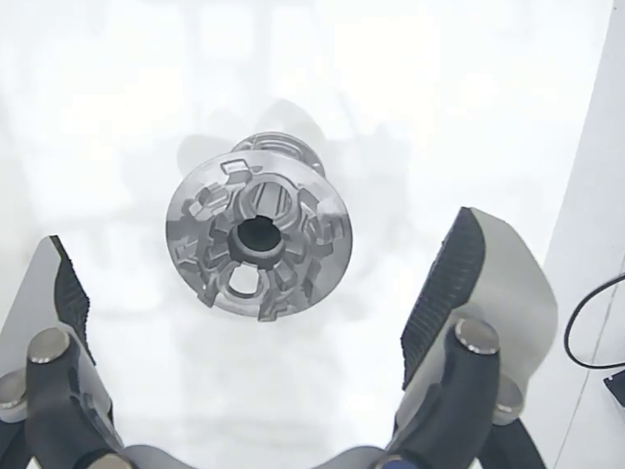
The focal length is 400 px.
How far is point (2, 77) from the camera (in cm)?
16.5
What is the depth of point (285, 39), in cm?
14.7
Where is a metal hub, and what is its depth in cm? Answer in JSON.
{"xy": [259, 230], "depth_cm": 12.2}
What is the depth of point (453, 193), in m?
0.164
